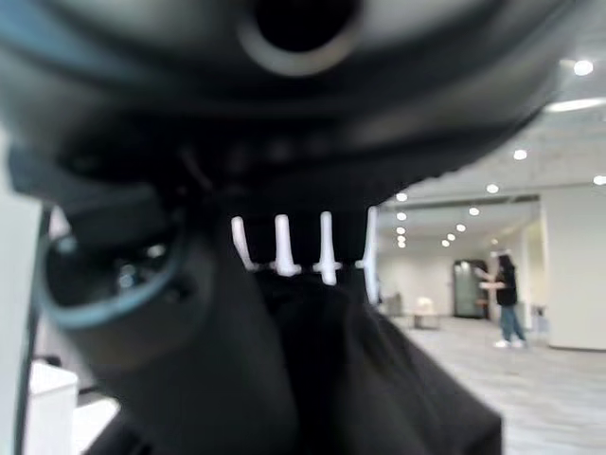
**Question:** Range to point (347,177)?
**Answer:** Approximately 8.0 cm.

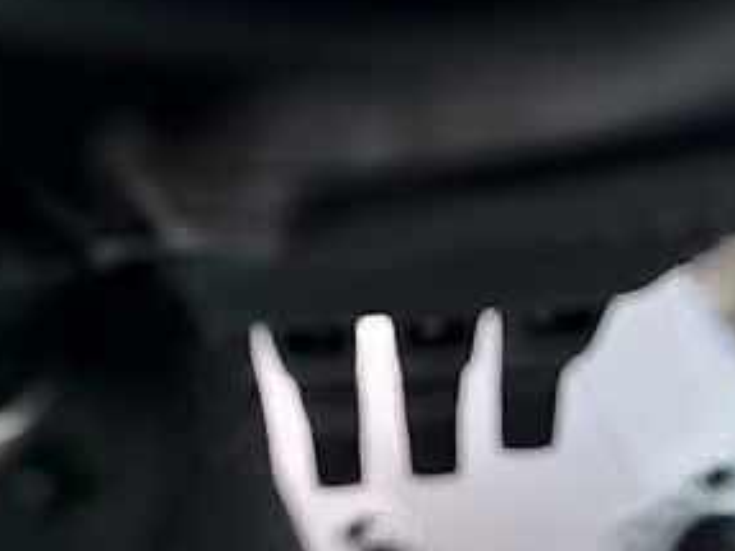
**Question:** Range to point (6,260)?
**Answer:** Approximately 6.5 cm.

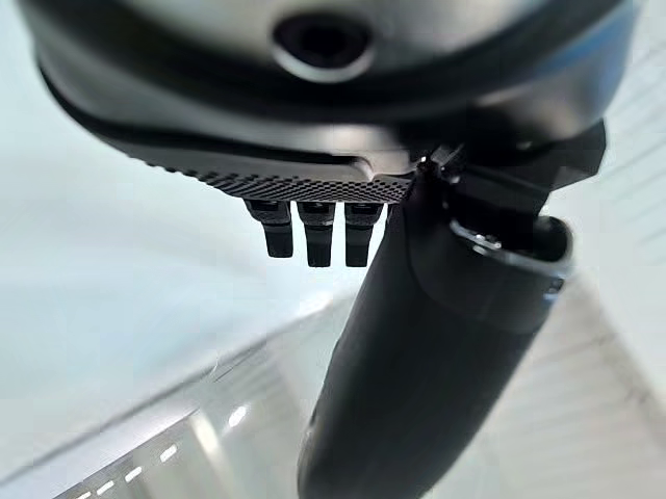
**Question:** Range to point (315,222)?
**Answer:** Approximately 17.5 cm.

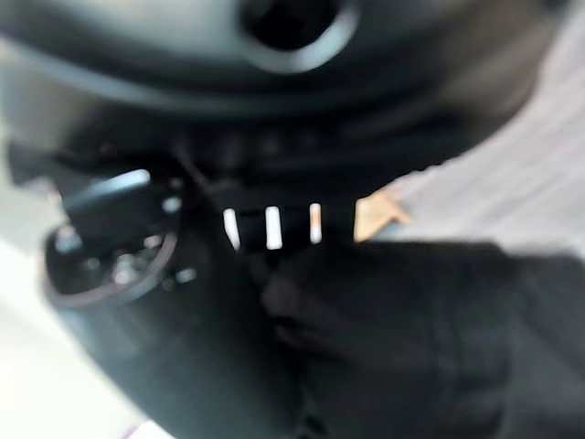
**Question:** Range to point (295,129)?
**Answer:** Approximately 6.3 cm.

